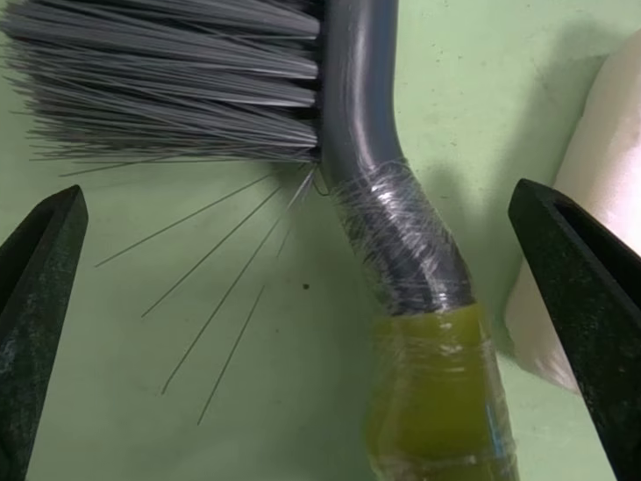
The yellow-green handle at (438,424) sits 101 millimetres from the camera.
In camera coordinates, the grey brush at (236,30) has a depth of 112 millimetres.
In the real scene, the grey brush at (236,30) and the yellow-green handle at (438,424) are separated by 83 millimetres, point to point.
The spot at (146,278) lies at roughly 139 millimetres from the camera.
The distance of the spot at (423,181) from the spot at (630,81) is about 50 millimetres.
